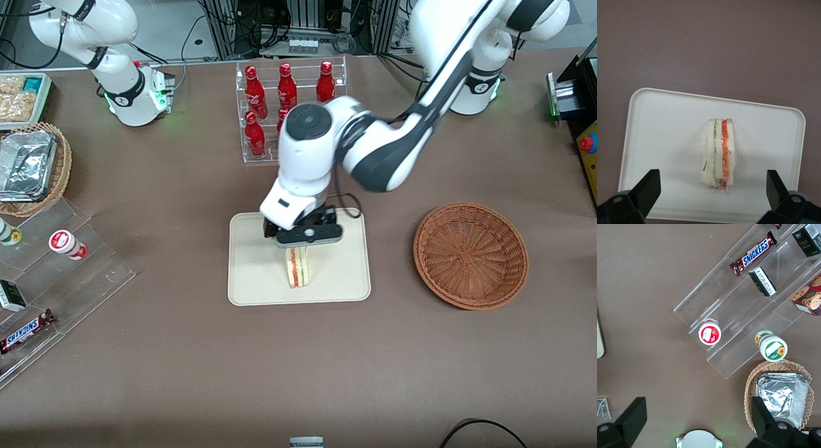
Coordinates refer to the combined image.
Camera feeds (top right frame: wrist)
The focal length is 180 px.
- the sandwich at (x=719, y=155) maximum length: 14 centimeters.
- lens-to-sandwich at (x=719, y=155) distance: 34 centimeters.
